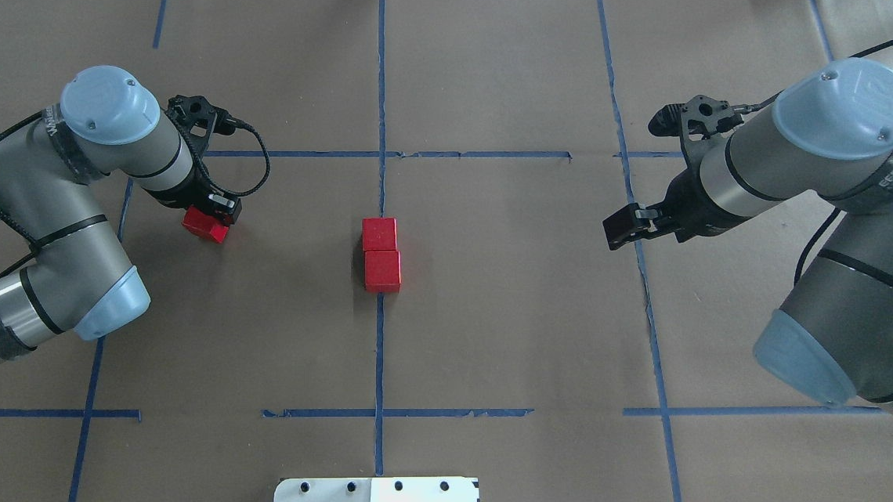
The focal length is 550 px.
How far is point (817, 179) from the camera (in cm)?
43.1
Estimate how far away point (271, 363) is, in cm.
77.9
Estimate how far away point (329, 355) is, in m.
0.784
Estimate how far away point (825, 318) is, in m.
0.429
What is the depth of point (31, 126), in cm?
52.3
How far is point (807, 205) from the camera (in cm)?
86.4
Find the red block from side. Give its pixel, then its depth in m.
(382, 268), 0.779 m
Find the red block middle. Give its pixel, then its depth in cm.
(378, 232), 79.4 cm
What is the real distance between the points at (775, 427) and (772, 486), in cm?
7.7
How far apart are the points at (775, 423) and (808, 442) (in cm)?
4.9
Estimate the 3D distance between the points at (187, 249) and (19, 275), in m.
0.312
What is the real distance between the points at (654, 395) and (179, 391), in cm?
66.3
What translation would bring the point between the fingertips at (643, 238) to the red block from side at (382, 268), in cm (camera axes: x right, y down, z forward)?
-33.1, 4.5, 8.8
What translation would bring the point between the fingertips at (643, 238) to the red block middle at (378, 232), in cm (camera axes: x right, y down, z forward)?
-33.7, -0.4, 10.3
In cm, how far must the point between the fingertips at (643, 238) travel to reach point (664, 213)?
11.5
